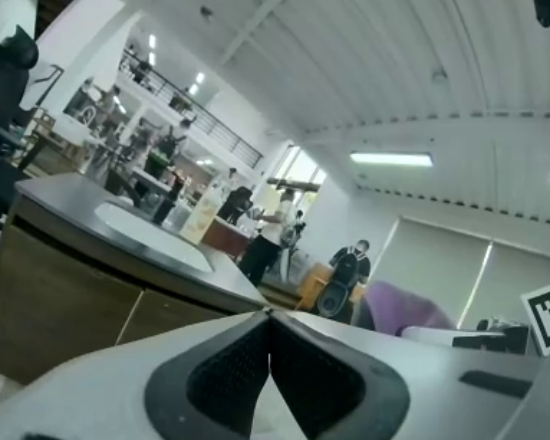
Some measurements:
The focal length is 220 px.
[request] Find the depth of the surface at x=150, y=317. (in metres)
[reply] The estimated depth of the surface at x=150, y=317 from the camera is 0.54 m.
[request] How much further from the camera does the surface at x=430, y=177 appear to be than the surface at x=411, y=120 (metres)?
[reply] The front-to-back separation from the surface at x=411, y=120 back to the surface at x=430, y=177 is 0.77 m.
[request] Looking at this photo, what's the depth of the surface at x=365, y=190 (metres)?
[reply] The surface at x=365, y=190 has a depth from the camera of 4.87 m.
[request] Estimate how far from the lens the surface at x=343, y=157 is. (in metres)
[reply] The surface at x=343, y=157 has a depth from the camera of 4.03 m.
[request] Depth to the surface at x=352, y=9, please. (in metres)
[reply] Seen from the camera, the surface at x=352, y=9 lies at a depth of 1.34 m.
[request] Length of the straight line joining the surface at x=411, y=120 and the surface at x=430, y=177 (metres)?
[reply] The surface at x=430, y=177 lies at a distance from the surface at x=411, y=120 of about 1.22 m.
[request] From this vantage point, how far off is the surface at x=332, y=216 (metres)?
[reply] The distance from the camera to the surface at x=332, y=216 is 5.29 m.
